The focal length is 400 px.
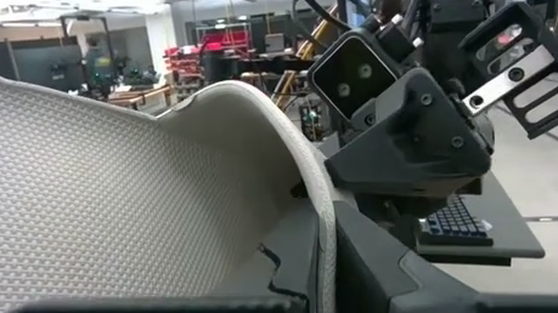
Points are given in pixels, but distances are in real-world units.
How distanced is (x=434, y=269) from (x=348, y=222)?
0.083ft

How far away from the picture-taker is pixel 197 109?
0.467 ft

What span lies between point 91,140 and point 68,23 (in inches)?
217.38

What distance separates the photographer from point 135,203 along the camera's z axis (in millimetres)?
141

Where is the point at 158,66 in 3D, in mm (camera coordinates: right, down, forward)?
(-1621, -1222, 5300)

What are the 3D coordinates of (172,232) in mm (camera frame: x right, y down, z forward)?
(-39, 27, 144)

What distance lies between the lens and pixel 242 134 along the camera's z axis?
0.147 meters

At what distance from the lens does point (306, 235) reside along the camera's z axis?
0.082 meters

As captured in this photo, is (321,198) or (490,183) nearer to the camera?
(321,198)

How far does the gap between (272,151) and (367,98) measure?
12.6 centimetres

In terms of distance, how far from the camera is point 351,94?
257mm

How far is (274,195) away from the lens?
156 mm

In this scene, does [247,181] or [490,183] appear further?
[490,183]

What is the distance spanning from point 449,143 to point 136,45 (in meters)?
5.550

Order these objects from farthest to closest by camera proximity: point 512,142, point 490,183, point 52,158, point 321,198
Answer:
point 512,142
point 490,183
point 52,158
point 321,198

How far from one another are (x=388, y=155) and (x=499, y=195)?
105.8 centimetres

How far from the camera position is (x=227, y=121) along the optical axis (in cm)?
14.4

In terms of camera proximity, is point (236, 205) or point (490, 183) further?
point (490, 183)

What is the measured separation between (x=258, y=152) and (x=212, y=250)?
40 mm

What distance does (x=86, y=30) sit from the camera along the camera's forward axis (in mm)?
4869

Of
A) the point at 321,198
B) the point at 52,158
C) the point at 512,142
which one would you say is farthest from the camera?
the point at 512,142

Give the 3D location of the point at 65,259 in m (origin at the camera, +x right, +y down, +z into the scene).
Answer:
(-0.066, 0.032, 0.122)

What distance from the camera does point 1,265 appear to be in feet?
0.369
